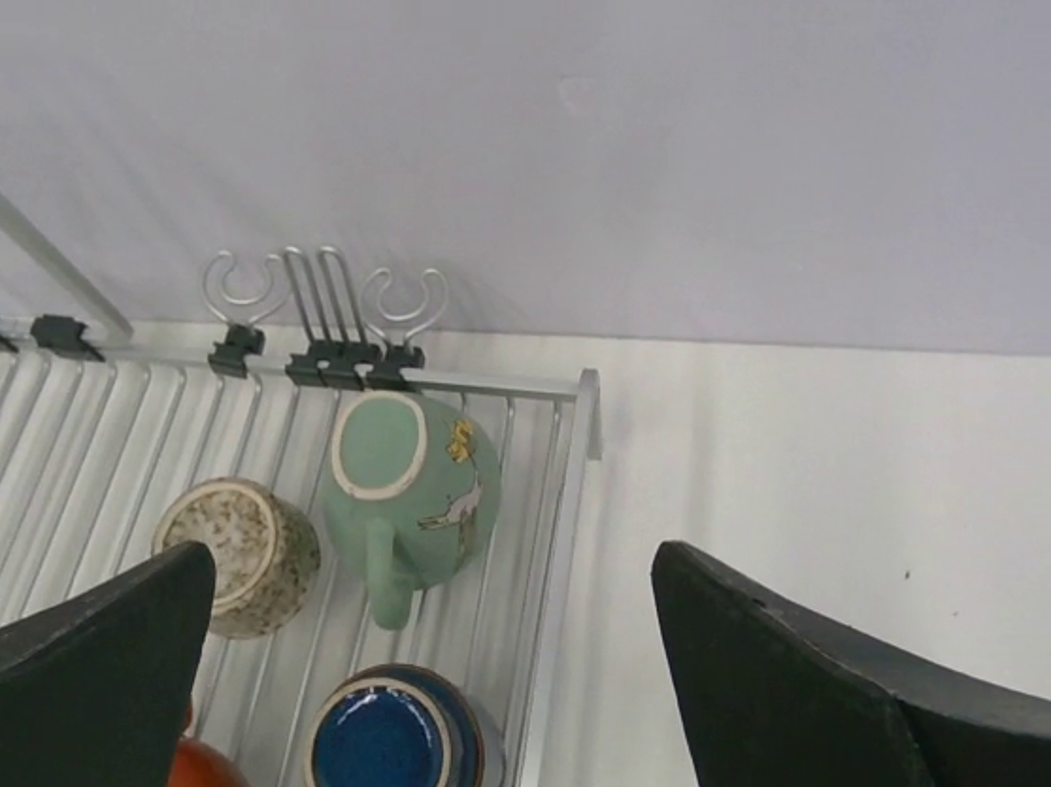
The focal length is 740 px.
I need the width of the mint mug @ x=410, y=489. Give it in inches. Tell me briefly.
Around 3.3 inches across.

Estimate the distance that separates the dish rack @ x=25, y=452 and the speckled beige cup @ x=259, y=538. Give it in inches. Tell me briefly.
Somewhere around 9.4 inches.

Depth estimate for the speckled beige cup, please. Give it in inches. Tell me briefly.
Maybe 13.0 inches.

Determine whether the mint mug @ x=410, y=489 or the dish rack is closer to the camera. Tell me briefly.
The mint mug is closer to the camera.

